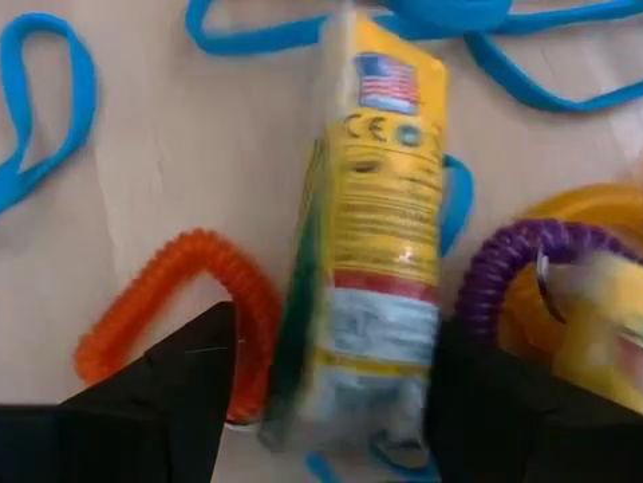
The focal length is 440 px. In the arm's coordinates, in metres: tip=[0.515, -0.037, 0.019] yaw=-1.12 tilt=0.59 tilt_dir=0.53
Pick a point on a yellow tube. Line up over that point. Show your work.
Yellow tube: pixel (370, 255)
Spot straight below the gripper: (314, 323)
Gap right in the image ≈ 0.009 m
Gap up in the image ≈ 0.010 m
Image right, in the arm's axes = (cos(yaw), sin(yaw)) = (cos(-1.12), sin(-1.12)) = (0.436, -0.900)
Image up, in the arm's axes = (-sin(yaw), cos(yaw)) = (0.900, 0.436)
Move = gap right · image right + gap up · image up = 0.009 · (0.436, -0.900) + 0.010 · (0.900, 0.436) = (0.013, -0.004) m
Goal = tip + move = (0.515, -0.037) + (0.013, -0.004) = (0.528, -0.041) m
Length of the move = √(0.013² + (-0.004)²) = 0.014 m
Lined up before moving (within 0.02 m)? 0.014 < 0.02, so yes
